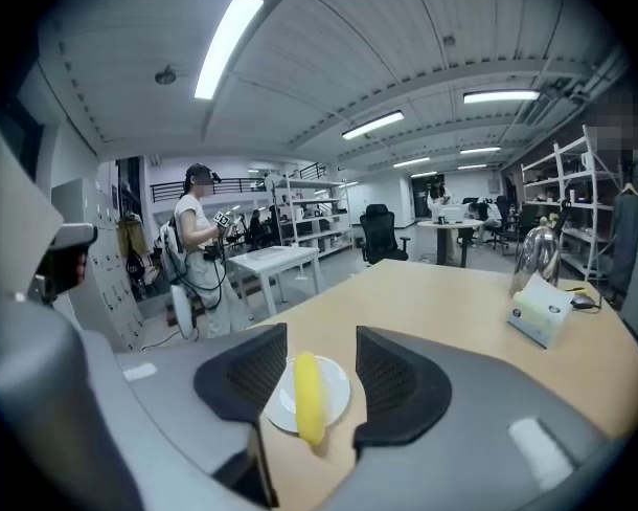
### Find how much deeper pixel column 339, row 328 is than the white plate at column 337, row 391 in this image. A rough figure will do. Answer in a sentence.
The additional distance from the camera to pixel column 339, row 328, beyond the white plate at column 337, row 391, is 0.17 m.

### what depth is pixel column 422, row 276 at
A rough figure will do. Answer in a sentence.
The camera sees pixel column 422, row 276 at a depth of 0.59 m.

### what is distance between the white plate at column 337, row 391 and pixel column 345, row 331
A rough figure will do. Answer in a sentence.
Measured point to point, the white plate at column 337, row 391 and pixel column 345, row 331 are 0.17 m apart.

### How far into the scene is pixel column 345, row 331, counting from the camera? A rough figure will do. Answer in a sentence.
The camera sees pixel column 345, row 331 at a depth of 0.39 m.

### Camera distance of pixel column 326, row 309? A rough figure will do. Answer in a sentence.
Measured from the camera, pixel column 326, row 309 is 0.50 m away.

